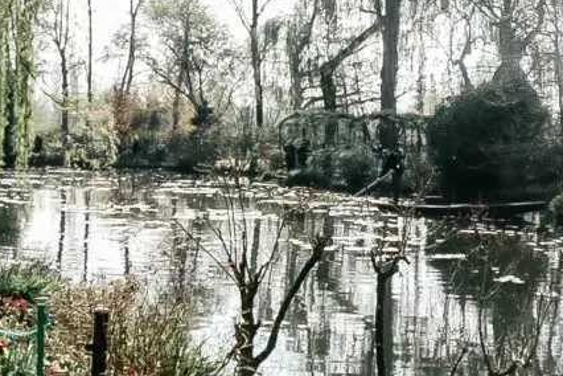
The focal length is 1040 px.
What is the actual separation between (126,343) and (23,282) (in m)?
4.18

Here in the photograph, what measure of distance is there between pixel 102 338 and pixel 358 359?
23.7 feet

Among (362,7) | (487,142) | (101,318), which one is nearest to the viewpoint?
(101,318)

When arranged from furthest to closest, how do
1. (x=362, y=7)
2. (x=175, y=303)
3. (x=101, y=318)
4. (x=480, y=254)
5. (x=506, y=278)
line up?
1. (x=362, y=7)
2. (x=480, y=254)
3. (x=506, y=278)
4. (x=175, y=303)
5. (x=101, y=318)

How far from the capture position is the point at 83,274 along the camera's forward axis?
16907 millimetres

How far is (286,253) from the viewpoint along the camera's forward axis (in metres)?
21.1

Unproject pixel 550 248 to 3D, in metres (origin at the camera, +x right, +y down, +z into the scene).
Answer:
(5.90, 1.32, 22.64)

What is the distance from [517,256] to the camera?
21.2 metres

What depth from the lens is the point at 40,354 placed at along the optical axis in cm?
634

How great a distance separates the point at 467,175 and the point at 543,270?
11.6 m

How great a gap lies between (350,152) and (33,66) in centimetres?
2155

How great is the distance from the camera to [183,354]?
8.52m

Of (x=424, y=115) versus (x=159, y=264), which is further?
(x=424, y=115)

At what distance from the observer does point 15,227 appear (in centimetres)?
2306

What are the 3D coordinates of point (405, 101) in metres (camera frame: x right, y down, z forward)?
(4.82, -3.37, 40.31)

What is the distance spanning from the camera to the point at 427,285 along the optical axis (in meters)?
18.2

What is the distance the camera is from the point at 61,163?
145ft

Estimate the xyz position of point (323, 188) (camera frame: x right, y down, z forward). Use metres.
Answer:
(1.33, 0.01, 33.14)

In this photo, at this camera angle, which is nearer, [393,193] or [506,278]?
[506,278]

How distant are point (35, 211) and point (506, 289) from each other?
13.7m

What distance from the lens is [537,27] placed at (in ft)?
114

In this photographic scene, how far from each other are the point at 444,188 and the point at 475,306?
15254 millimetres

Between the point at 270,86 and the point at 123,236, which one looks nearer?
the point at 123,236
